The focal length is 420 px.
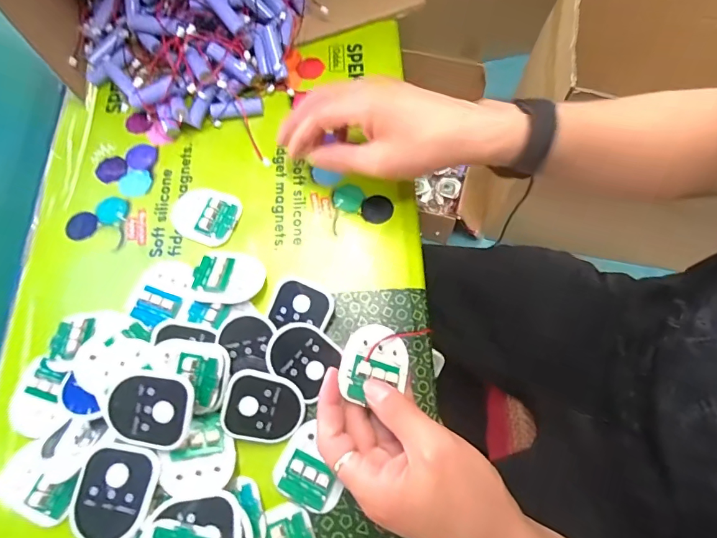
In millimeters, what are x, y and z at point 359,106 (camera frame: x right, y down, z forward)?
(1, -117, 301)

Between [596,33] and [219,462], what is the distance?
1.043m

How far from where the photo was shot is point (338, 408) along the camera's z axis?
0.903 feet

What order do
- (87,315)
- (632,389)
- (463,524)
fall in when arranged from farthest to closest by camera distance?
1. (632,389)
2. (87,315)
3. (463,524)

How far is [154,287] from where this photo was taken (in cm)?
35.1

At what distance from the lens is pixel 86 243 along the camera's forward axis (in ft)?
1.207

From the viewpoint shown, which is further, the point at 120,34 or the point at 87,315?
the point at 120,34

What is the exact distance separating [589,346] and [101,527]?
0.452 metres

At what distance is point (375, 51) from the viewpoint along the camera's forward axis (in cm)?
44.2

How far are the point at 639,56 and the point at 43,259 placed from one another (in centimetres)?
113.1

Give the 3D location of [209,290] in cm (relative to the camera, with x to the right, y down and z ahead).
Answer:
(-11.9, 1.7, 33.4)

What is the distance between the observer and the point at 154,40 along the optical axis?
1.347 ft

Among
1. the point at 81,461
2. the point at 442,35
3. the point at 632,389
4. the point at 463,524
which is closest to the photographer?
the point at 463,524

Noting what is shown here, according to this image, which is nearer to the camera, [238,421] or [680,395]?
[238,421]

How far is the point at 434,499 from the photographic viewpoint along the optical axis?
23.3cm

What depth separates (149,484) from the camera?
26.8 centimetres

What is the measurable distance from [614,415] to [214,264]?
392 mm

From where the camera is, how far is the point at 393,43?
1.474 feet

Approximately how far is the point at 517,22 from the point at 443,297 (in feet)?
4.249

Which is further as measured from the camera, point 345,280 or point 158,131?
point 158,131

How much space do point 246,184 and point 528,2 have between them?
137.2 centimetres

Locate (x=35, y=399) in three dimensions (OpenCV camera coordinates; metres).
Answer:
(-0.245, 0.099, 0.317)

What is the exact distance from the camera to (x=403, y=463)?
0.247 meters
